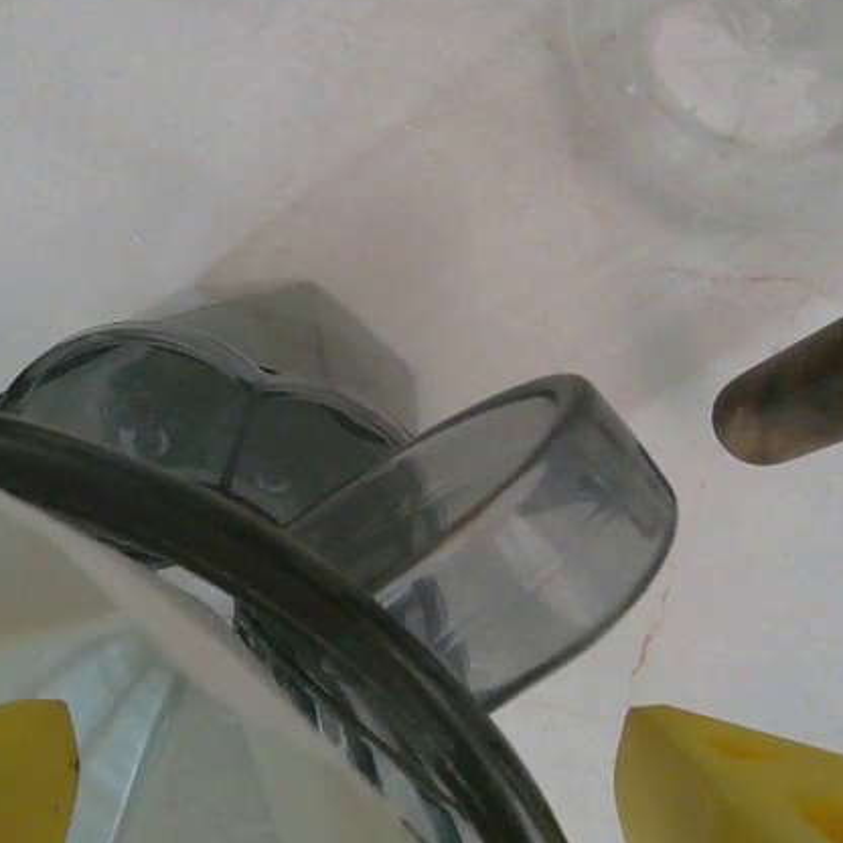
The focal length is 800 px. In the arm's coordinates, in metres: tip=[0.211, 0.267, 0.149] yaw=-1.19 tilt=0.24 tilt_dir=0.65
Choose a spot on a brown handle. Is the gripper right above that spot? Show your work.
Brown handle: pixel (841, 384)
Going straight down, the gripper lands at: (376, 464)
Offset right in the picture ≈ 0.085 m
Offset up in the picture ≈ 0.035 m
Picture right, in the arm's axes = (cos(yaw), sin(yaw)) = (cos(-1.19), sin(-1.19)) = (0.372, -0.928)
Picture up, in the arm's axes = (-sin(yaw), cos(yaw)) = (0.928, 0.372)
Move = offset right × picture right + offset up × picture up = 0.085 × (0.372, -0.928) + 0.035 × (0.928, 0.372) = (0.064, -0.066) m
New position = tip + move = (0.211, 0.267) + (0.064, -0.066) = (0.275, 0.201) m
Distance to move = √(0.064² + (-0.066)²) = 0.092 m
Lined up (within 0.02 m)? 0.092 ≥ 0.02, so no
